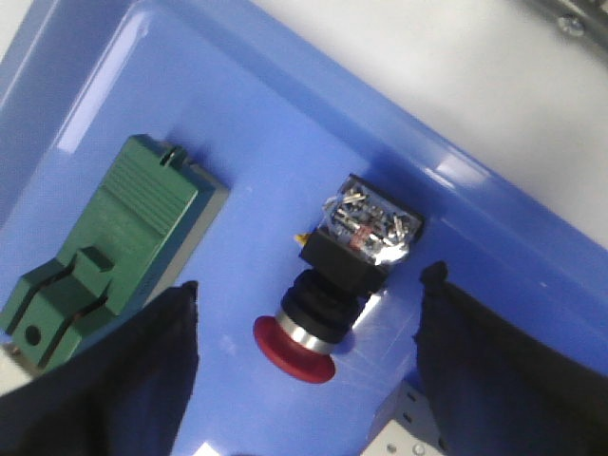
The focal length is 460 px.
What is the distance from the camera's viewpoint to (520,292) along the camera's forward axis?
18.7 cm

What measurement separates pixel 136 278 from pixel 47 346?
0.149 feet

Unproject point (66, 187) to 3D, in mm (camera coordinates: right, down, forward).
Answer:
(-130, -11, 257)

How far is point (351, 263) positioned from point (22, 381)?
6.37 inches

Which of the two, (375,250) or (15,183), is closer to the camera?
(375,250)

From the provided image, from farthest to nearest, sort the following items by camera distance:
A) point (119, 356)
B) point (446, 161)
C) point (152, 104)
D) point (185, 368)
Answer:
point (152, 104)
point (446, 161)
point (185, 368)
point (119, 356)

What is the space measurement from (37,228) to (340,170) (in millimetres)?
176

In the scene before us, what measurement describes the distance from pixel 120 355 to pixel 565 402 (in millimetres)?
69

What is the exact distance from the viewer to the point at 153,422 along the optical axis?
8.8cm

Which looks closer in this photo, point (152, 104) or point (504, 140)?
point (504, 140)

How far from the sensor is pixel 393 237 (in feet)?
0.570

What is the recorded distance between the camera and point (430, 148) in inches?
6.67

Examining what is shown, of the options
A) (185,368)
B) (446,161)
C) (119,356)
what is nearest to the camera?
(119,356)

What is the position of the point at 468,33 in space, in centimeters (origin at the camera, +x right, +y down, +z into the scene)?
(6.8, -7.2, 19.4)

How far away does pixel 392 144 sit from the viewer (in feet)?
0.574

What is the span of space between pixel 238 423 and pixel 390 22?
0.652ft

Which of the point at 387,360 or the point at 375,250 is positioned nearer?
the point at 375,250

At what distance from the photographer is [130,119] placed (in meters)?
0.242

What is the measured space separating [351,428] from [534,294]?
97 mm

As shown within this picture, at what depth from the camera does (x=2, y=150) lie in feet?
0.797

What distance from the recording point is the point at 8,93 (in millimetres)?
231

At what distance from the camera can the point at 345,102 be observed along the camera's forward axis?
180 mm

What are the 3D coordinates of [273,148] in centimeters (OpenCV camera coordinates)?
(-1.5, -2.7, 21.8)
